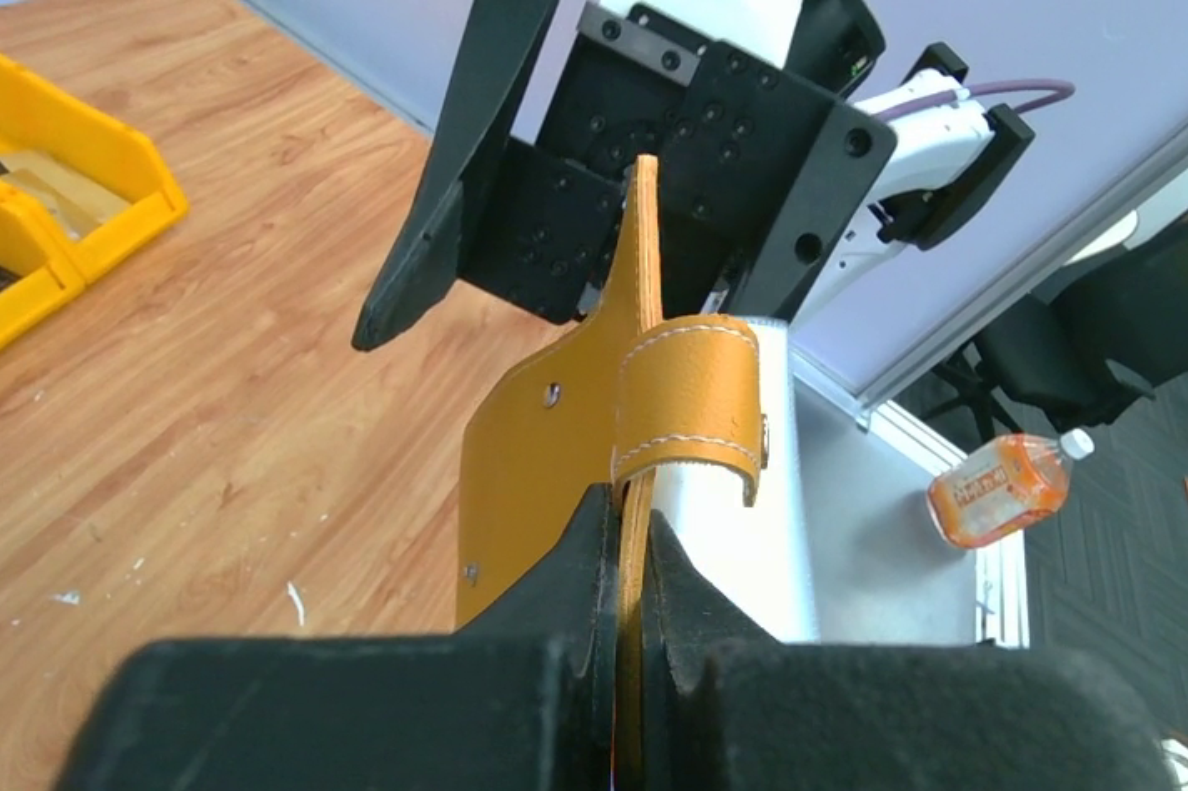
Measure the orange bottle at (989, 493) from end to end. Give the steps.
Actual size ≈ 20.5 cm
Edges: (934, 521), (1092, 442)
Apparent size = √((1092 - 934)² + (521 - 442)²) = 177 px
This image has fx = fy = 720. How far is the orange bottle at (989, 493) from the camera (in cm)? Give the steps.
Distance from the camera = focal length · actual size / apparent size = 720 · 20.5 / 177 = 83.4 cm
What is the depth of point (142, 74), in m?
0.731
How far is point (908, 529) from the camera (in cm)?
91.0
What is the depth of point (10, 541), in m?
0.466
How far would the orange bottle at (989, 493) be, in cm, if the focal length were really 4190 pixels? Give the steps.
Distance from the camera = focal length · actual size / apparent size = 4190 · 20.5 / 177 = 485.3 cm
